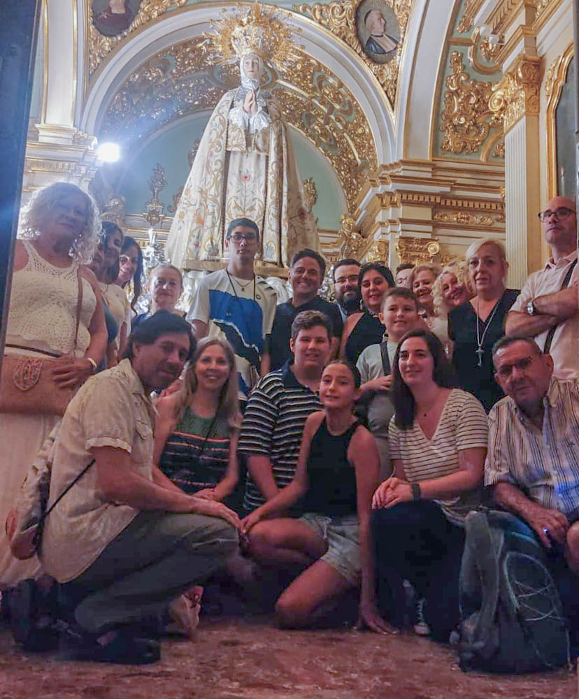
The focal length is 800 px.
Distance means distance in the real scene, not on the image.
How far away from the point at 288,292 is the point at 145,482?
12.8 feet

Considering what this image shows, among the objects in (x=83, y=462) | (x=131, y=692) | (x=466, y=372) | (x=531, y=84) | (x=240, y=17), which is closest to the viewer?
(x=131, y=692)

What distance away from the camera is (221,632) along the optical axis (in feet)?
9.56

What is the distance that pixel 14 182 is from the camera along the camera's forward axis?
1.43 m

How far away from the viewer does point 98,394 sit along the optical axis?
2486 millimetres

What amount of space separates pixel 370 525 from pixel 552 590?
786 millimetres

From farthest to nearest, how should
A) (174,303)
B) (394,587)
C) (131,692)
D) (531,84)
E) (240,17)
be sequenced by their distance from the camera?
(240,17) → (531,84) → (174,303) → (394,587) → (131,692)

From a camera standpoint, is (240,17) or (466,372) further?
(240,17)

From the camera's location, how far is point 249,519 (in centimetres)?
325

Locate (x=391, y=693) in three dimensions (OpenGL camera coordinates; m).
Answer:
(0.28, -0.93, -2.17)

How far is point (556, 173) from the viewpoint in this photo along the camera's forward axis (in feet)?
20.6

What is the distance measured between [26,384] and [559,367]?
2.23 m

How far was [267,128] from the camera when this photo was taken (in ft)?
23.9

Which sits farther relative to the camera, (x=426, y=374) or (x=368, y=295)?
(x=368, y=295)

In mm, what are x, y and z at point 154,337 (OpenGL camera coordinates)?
(-440, 38, -2611)

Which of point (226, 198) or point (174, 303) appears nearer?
point (174, 303)

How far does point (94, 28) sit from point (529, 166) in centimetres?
753

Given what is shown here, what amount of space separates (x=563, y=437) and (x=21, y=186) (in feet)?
6.81

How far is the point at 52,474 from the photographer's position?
2.51 meters

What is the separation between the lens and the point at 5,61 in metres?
1.44

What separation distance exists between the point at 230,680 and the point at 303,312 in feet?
5.98

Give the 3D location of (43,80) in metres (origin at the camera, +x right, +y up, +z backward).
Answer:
(-3.47, 3.79, -11.32)

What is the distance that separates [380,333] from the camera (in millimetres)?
4289
